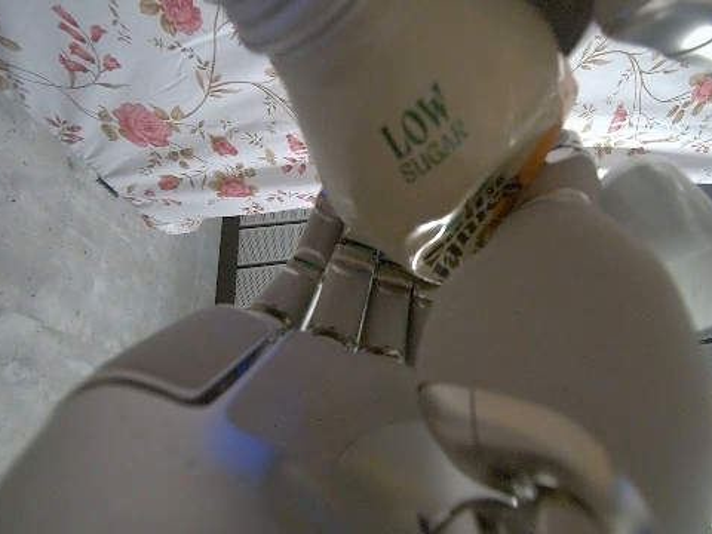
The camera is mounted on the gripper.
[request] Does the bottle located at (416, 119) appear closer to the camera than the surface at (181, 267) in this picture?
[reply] Yes.
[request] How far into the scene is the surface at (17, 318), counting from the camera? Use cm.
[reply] Around 68.4 centimetres.
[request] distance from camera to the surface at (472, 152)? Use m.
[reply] Around 0.078 metres.
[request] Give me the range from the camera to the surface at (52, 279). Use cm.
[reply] Around 76.8 centimetres.
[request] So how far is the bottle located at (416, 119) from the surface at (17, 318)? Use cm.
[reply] Around 87.8 centimetres.
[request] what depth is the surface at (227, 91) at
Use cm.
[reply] Around 55.6 centimetres.
